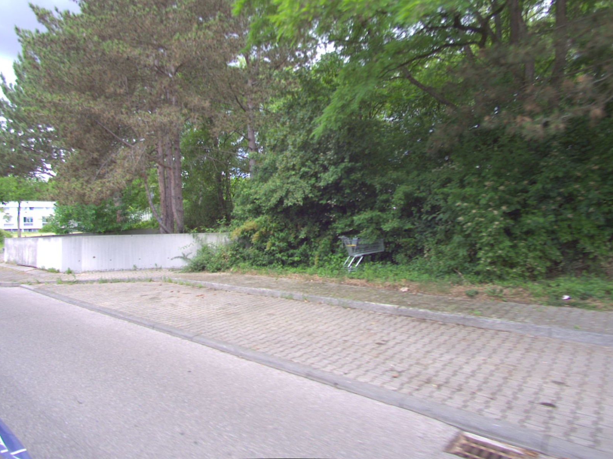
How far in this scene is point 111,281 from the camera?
1029 cm

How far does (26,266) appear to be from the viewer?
44.8 ft

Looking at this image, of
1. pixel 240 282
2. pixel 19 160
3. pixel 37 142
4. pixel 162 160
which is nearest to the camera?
pixel 240 282

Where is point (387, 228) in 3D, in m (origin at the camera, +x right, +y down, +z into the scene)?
(1.81, -0.03, 8.64)

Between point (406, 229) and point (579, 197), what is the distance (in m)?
3.44

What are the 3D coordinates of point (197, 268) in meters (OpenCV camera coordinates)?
(-3.27, 1.12, 11.28)

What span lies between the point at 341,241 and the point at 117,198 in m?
6.43

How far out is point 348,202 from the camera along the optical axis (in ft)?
33.7

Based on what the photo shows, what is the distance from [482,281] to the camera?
740 cm

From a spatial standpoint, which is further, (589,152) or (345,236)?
(345,236)

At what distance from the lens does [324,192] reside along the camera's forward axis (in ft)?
33.2

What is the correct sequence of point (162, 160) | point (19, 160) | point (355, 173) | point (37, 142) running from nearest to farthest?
point (355, 173) → point (162, 160) → point (19, 160) → point (37, 142)

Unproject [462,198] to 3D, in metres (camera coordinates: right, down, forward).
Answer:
(2.95, -0.57, 7.37)

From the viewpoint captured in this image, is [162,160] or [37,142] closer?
[162,160]

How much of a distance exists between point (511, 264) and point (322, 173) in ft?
14.7

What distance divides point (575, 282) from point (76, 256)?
12.8 meters

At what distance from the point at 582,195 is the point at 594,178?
0.32 m

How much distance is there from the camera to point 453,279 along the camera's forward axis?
7.63 m

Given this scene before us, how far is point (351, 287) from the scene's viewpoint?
8108 millimetres

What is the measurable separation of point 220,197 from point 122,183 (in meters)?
13.5

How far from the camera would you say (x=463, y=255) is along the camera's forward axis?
7.98 m

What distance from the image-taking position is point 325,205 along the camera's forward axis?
10645mm

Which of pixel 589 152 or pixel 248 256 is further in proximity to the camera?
pixel 248 256
